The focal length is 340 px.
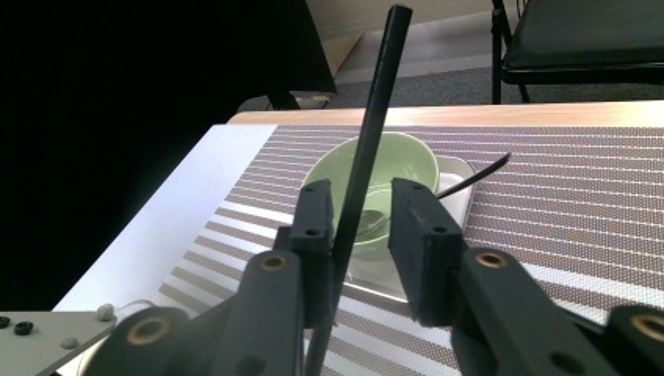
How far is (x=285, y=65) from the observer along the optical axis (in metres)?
1.46

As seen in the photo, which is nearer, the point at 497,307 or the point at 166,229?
the point at 497,307

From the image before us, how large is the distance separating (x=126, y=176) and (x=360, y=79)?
3.832ft

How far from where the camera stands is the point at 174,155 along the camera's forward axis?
52.16 inches

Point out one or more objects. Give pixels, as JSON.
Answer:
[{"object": "chopstick", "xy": [378, 110]}]

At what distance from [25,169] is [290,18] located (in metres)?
0.97

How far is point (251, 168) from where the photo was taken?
0.48m

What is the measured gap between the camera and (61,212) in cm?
102.6

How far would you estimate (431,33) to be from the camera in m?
1.78

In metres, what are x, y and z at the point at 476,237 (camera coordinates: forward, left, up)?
(0.285, -0.122, -0.042)

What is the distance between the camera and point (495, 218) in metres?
0.29

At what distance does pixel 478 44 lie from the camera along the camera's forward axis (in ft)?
5.12

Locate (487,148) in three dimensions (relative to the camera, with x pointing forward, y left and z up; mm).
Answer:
(341, -157, 39)

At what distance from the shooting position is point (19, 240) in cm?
95.6

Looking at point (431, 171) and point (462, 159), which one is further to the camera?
point (462, 159)

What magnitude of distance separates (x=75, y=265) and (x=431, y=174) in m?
1.21

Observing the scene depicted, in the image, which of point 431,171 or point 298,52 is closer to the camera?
point 431,171

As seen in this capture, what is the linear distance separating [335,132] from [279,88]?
4.089 feet
